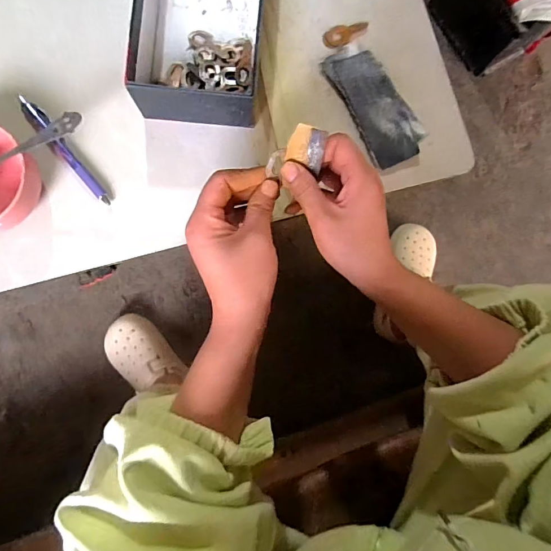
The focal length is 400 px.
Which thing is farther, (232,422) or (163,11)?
(163,11)

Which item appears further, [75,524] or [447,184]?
[447,184]

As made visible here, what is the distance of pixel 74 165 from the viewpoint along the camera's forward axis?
16.35 inches

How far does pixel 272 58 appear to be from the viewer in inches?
17.26

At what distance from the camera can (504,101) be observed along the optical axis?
911 millimetres

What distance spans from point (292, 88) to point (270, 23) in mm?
82

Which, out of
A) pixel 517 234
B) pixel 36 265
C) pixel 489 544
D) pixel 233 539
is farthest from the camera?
pixel 517 234

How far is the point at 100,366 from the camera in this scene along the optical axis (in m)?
0.835

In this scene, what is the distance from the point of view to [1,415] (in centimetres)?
81.2

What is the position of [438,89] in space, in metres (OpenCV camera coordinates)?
(0.192, -0.220, 0.449)

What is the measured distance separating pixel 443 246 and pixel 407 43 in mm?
537

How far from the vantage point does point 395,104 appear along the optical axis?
0.436 meters

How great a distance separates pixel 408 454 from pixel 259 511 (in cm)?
27.6

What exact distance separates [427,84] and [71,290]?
2.455ft

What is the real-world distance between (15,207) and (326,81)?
1.122 ft

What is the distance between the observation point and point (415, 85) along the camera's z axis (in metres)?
0.447

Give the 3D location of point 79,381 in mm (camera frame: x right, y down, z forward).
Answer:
(-393, 211, 829)

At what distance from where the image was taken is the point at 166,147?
16.90 inches

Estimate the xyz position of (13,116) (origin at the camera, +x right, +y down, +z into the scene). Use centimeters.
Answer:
(-26.6, -16.4, 41.1)

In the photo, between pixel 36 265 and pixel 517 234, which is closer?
pixel 36 265

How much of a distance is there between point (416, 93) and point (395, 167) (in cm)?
10.0

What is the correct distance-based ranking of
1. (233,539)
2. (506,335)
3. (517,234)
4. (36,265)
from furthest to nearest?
(517,234), (36,265), (506,335), (233,539)

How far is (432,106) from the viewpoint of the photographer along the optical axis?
0.450 metres
